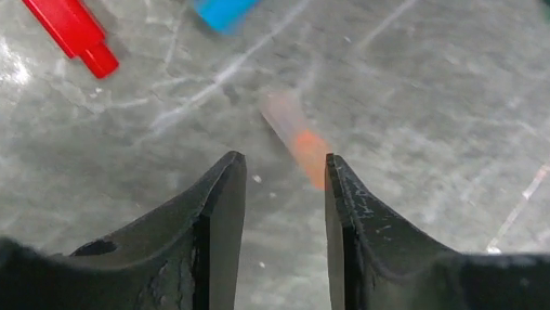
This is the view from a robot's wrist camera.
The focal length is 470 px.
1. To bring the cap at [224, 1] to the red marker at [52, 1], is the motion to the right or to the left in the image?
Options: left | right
left
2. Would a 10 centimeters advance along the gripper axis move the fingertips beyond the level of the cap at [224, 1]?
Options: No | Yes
Yes
